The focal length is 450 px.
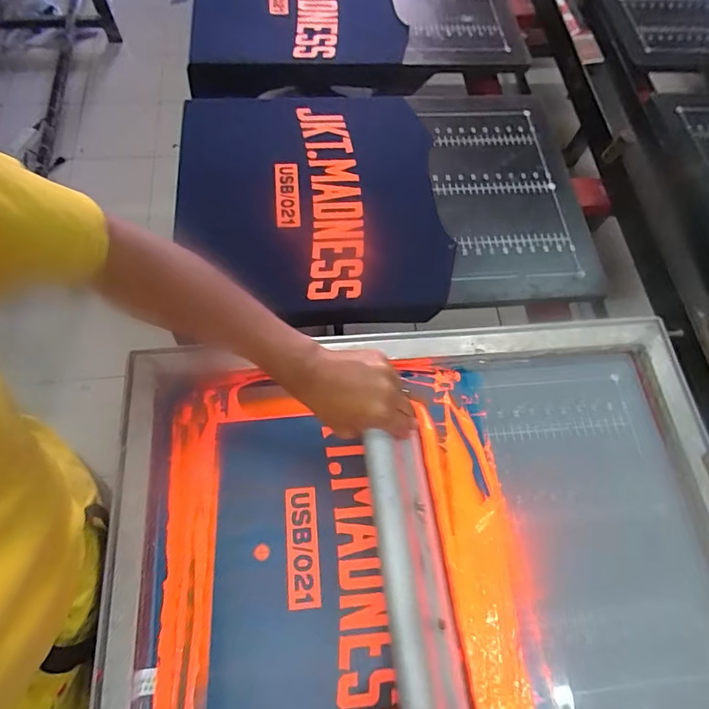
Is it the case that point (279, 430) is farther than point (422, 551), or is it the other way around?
point (279, 430)

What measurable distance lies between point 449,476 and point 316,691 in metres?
0.248

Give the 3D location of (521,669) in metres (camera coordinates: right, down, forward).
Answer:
(0.164, 0.309, 0.442)

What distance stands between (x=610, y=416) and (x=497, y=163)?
1.366 feet

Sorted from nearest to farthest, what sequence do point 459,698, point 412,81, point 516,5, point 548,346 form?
point 459,698
point 548,346
point 412,81
point 516,5

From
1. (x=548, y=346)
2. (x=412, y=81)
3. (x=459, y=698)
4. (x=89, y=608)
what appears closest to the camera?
(x=459, y=698)

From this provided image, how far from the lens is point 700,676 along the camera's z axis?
443mm

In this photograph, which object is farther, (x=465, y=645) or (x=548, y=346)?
(x=548, y=346)

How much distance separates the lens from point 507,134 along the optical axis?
0.724 meters

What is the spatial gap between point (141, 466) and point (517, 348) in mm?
455

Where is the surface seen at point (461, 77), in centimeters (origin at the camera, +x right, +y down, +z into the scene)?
(18.9, -49.0, 79.6)

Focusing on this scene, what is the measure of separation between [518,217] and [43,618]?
698 millimetres

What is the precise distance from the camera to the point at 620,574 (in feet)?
1.569

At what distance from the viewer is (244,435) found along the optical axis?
521 millimetres

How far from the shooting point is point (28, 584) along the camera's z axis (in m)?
0.302

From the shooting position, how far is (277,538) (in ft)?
1.579

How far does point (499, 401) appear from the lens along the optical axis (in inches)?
21.72

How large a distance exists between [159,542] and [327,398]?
243 mm

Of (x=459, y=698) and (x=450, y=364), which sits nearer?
(x=459, y=698)

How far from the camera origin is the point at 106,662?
40.3 centimetres

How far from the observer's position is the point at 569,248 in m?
0.649

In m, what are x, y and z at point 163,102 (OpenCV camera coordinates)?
(-0.774, -1.019, 1.825)

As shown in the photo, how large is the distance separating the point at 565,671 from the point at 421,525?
0.201 meters
